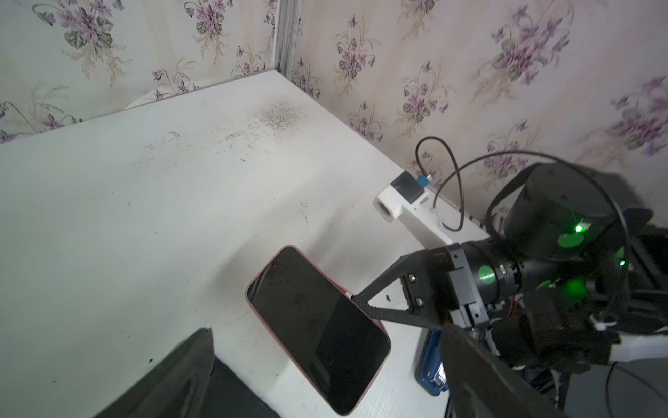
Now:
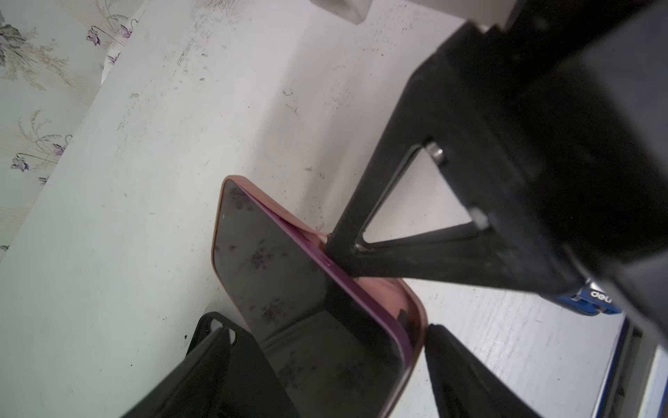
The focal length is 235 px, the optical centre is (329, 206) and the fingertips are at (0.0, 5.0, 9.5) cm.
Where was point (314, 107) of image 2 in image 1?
[317, 221]
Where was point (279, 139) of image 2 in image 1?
[290, 229]
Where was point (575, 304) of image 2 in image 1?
[430, 386]
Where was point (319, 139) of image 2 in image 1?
[316, 242]
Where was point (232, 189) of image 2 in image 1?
[289, 253]
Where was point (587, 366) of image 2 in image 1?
out of view
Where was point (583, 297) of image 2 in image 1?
[435, 379]
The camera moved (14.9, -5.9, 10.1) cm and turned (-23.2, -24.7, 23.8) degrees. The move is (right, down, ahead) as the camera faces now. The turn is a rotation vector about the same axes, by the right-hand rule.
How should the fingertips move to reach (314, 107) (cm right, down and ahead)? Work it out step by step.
Same point in image 1: (317, 221)
Lens distortion: small
Corrected for the turn = (317, 221) rotated by (23.2, 24.7, -23.8) degrees = (410, 102)
Shift in x = 410 - 314 = 96 px
Pixels from centre = 410 - 329 = 81 px
Depth = (focal length × move right - pixels from centre × move ahead) / shift = (235 × 14.9 - 81 × 10.1) / 96 = (3501.5 - 818.1) / 96 = 2683.4 / 96 = 28.0 cm
Right of the camera ≈ -1.9 cm
Down from the camera ≈ -11.0 cm
Offset = (right, down, depth) - fingertips = (-1.9, -11.0, 28.0) - (0.0, 5.0, 9.5) = (-1.9, -16.0, 18.5) cm
Between the fingers? no
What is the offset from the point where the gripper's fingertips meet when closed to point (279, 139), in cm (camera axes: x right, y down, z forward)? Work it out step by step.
Same point in image 1: (290, 229)
Lens distortion: small
Corrected for the turn = (290, 229) rotated by (23.2, 24.7, -23.8) degrees = (385, 125)
Shift in x = 385 - 279 = 106 px
Pixels from centre = 385 - 329 = 56 px
Depth = (focal length × move right - pixels from centre × move ahead) / shift = (235 × 14.9 - 56 × 10.1) / 106 = (3501.5 - 565.6) / 106 = 2935.9 / 106 = 27.7 cm
Right of the camera ≈ -5.9 cm
Down from the camera ≈ -7.3 cm
Offset = (right, down, depth) - fingertips = (-5.9, -7.3, 27.7) - (0.0, 5.0, 9.5) = (-5.9, -12.3, 18.2) cm
Between the fingers? no
